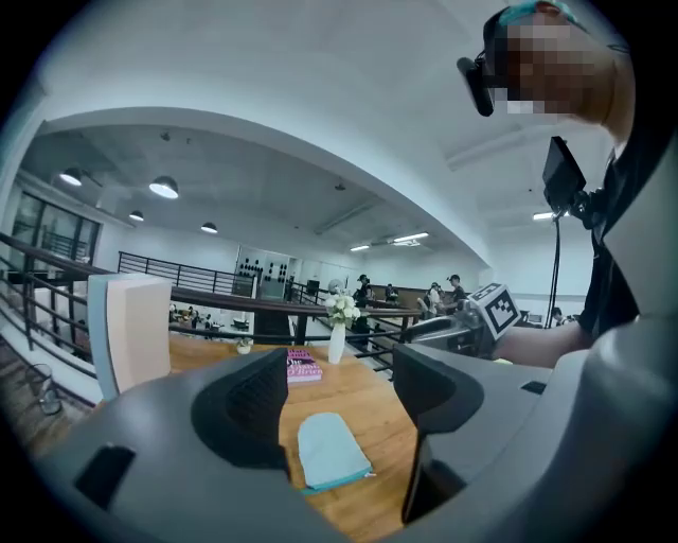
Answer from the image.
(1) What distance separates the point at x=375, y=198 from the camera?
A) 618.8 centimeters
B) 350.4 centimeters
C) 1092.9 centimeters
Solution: B
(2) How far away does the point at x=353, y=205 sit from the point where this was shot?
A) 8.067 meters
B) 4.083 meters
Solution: B
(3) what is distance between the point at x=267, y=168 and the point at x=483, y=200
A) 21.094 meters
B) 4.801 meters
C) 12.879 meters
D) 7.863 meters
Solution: B
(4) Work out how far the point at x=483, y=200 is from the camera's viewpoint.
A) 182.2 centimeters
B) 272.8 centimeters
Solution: B
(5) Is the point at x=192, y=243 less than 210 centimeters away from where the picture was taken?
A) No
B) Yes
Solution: A
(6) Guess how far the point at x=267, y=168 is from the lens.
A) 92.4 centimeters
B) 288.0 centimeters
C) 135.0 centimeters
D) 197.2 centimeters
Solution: B
